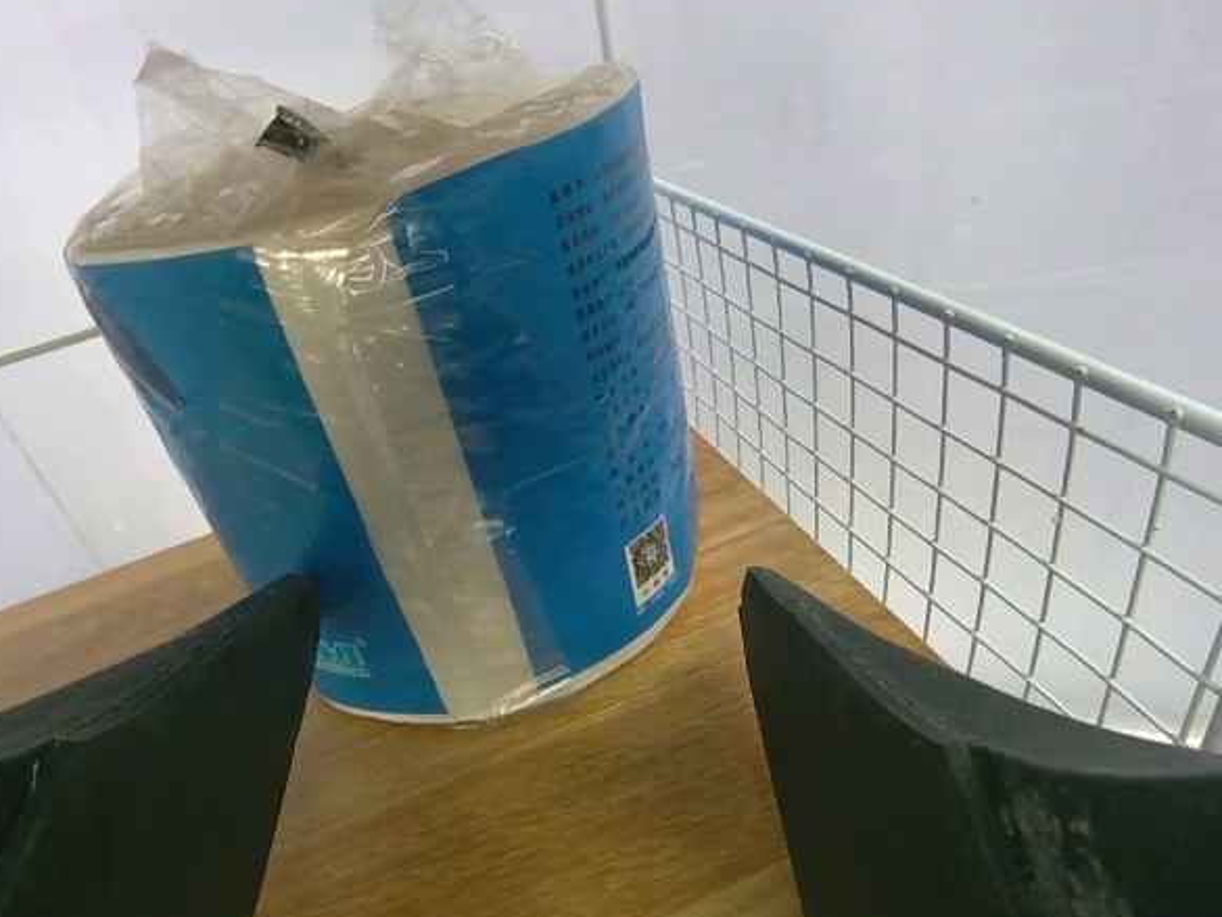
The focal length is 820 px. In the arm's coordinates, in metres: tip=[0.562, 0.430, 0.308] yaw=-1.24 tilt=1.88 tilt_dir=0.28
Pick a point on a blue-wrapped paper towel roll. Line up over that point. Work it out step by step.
Blue-wrapped paper towel roll: pixel (402, 364)
Spot straight below the gripper: (525, 593)
Error right in the picture: about -0.009 m
Error up in the picture: about -0.003 m
Picture right, in the arm's axes = (cos(yaw), sin(yaw)) = (cos(-1.24), sin(-1.24)) = (0.325, -0.946)
Picture up, in the arm's axes = (-sin(yaw), cos(yaw)) = (0.946, 0.325)
Move = error right * picture right + error up * picture up = -0.009 * (0.325, -0.946) + (-0.003) * (0.946, 0.325) = (-0.006, 0.008) m
Goal = tip + move = (0.562, 0.430) + (-0.006, 0.008) = (0.556, 0.438) m
Length of the move = sqrt((-0.006)^2 + 0.008^2) = 0.010 m
Lined up before moving (within 0.02 m)? 0.010 < 0.02, so yes
